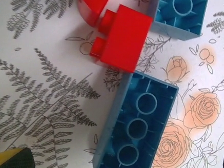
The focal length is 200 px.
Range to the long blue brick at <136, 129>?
about 12.2 centimeters
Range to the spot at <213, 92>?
about 14.9 centimeters
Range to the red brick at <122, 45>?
about 10.3 centimeters
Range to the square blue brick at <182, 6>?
about 12.4 centimeters
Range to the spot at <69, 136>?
about 13.2 centimeters
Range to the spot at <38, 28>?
about 12.5 centimeters
